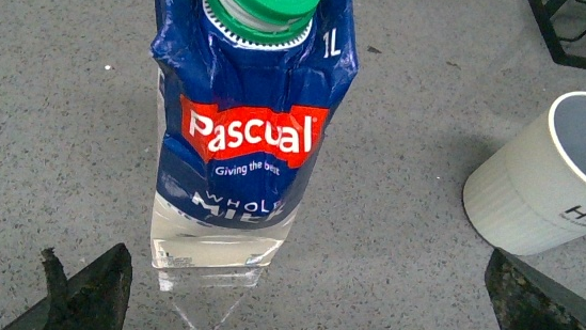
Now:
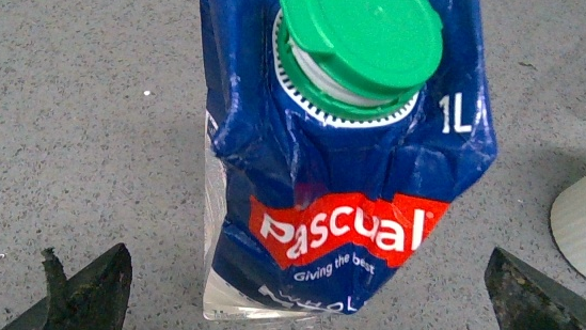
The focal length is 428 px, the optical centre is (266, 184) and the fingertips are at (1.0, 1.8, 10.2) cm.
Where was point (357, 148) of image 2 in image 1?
[262, 67]
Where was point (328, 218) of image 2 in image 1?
[243, 126]
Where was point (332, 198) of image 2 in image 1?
[246, 110]
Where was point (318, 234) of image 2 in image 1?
[235, 137]
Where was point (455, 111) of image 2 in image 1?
[331, 41]
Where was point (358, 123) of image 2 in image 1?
[261, 46]
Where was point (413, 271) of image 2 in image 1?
[343, 233]
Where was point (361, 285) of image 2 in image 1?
[271, 188]
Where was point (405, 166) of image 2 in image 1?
[297, 83]
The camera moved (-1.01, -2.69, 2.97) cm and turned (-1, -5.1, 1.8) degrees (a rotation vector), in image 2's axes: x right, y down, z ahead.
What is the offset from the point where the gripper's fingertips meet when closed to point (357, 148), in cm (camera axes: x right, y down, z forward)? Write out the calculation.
Same point in image 1: (262, 67)
Lens distortion: small
With the camera's turn undone = (262, 67) rotated by (1, 5.1, -1.8) degrees = (296, 58)
Parallax in y = 58 − 148 = -90 px
Pixels from centre = 58 − 184 = -126 px
Depth = (focal length × move down − pixels from centre × move ahead) / parallax = (428 × (-2.69) − (-126) × 2.97) / (-90) = (-1151.32 − (-374.22)) / (-90) = -777.1 / (-90) = 8.6 cm
Right of the camera = (x − centre x) × depth / focal length = (357 − 266) × 8.6 / 428 = 1.8 cm
Down from the camera = (y − centre y) × depth / focal length = (148 − 184) × 8.6 / 428 = -0.7 cm
Offset = (right, down, depth) − fingertips = (1.8, -0.7, 8.6) − (1.0, 1.8, 10.2) = (0.8, -2.5, -1.6) cm
Between the fingers? no
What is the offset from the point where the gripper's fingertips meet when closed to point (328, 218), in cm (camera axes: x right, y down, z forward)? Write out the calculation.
Same point in image 1: (243, 126)
Lens distortion: small
With the camera's turn undone = (243, 126) rotated by (1, 5.1, -1.8) degrees = (279, 119)
Parallax in y = 119 − 218 = -99 px
Pixels from centre = 119 − 184 = -65 px
Depth = (focal length × move down − pixels from centre × move ahead) / parallax = (428 × (-2.69) − (-65) × 2.97) / (-99) = (-1151.32 − (-193.05)) / (-99) = -958.27 / (-99) = 9.7 cm
Right of the camera = (x − centre x) × depth / focal length = (328 − 266) × 9.7 / 428 = 1.4 cm
Down from the camera = (y − centre y) × depth / focal length = (218 − 184) × 9.7 / 428 = 0.8 cm
Offset = (right, down, depth) − fingertips = (1.4, 0.8, 9.7) − (1.0, 1.8, 10.2) = (0.4, -1.0, -0.5) cm
Between the fingers? maybe
